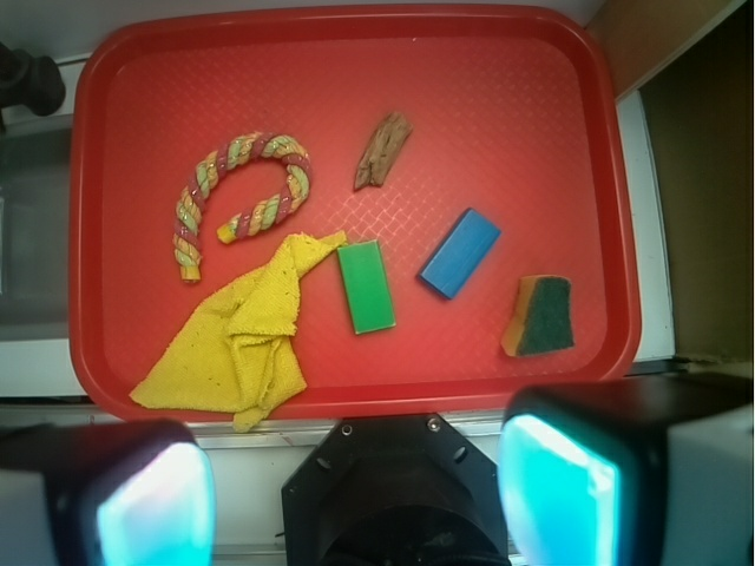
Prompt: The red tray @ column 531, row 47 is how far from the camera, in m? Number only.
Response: 0.292

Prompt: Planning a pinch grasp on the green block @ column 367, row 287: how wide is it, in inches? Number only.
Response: 1.1

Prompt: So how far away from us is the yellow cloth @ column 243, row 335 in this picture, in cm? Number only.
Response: 25.2

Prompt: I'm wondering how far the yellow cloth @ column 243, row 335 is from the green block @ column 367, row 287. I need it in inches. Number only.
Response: 3.4

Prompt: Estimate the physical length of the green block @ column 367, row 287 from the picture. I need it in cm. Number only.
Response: 6.0

